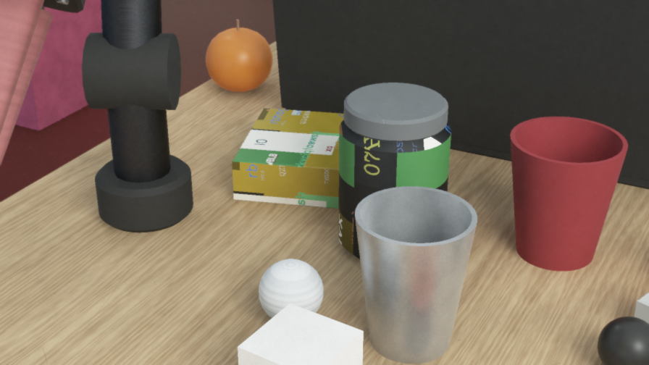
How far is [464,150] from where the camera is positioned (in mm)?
819

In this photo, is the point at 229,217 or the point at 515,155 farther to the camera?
the point at 229,217

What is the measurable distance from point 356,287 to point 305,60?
0.895 feet

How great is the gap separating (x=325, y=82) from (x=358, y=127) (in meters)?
0.23

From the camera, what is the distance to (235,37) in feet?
2.98

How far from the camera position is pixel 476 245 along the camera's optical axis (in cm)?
68.7

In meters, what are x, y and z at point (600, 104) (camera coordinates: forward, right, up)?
(0.741, 0.209, 0.059)

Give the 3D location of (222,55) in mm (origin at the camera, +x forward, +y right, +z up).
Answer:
(906, -95, 118)

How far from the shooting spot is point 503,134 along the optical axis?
794 millimetres

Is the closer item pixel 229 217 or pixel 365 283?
pixel 365 283

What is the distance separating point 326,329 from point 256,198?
23.9cm

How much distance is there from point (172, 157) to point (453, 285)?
27.4 centimetres

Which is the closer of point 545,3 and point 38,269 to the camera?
point 38,269

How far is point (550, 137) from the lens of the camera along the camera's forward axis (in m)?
0.68

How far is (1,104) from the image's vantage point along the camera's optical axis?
0.33 meters

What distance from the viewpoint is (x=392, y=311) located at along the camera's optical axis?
55.0 centimetres

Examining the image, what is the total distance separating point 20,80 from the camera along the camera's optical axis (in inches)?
14.69
